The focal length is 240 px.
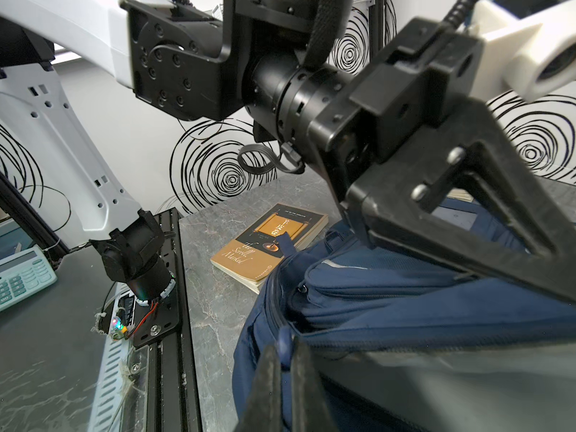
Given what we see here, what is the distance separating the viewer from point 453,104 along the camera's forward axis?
0.103 meters

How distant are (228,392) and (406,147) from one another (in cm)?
32.1

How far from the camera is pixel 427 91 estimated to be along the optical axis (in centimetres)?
9.8

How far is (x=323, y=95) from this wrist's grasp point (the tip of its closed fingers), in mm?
119

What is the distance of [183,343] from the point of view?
0.360m

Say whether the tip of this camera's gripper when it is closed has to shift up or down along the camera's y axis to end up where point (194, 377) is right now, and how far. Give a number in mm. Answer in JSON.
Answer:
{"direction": "down", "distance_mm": 148}

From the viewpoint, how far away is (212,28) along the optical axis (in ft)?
0.540

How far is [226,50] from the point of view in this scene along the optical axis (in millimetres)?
148

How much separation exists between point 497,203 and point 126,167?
0.736 metres

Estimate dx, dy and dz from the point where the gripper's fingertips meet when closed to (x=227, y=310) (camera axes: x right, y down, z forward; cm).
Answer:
(-9.4, 9.2, 29.2)

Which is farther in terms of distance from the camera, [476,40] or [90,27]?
[90,27]

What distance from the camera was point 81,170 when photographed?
294mm

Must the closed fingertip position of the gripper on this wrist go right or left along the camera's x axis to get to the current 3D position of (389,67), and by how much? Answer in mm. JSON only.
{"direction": "right", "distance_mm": 42}

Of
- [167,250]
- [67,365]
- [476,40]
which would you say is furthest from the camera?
[167,250]

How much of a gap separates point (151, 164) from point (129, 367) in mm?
470

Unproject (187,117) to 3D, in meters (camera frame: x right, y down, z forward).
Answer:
(-0.074, -0.067, 0.175)

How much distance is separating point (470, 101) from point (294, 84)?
0.089m

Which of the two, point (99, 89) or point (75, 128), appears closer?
point (75, 128)

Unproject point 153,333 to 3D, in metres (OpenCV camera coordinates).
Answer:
(-0.206, 0.167, 0.365)

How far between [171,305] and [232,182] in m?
0.423

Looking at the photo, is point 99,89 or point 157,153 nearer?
point 99,89

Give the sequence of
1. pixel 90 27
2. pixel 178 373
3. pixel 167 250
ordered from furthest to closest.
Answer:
1. pixel 167 250
2. pixel 178 373
3. pixel 90 27

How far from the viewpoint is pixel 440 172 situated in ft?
0.336

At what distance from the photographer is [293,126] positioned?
0.147m

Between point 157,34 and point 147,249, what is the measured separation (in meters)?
0.299

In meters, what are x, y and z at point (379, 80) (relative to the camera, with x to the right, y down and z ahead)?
(0.035, -0.049, 0.093)

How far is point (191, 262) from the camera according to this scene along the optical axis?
0.499 metres
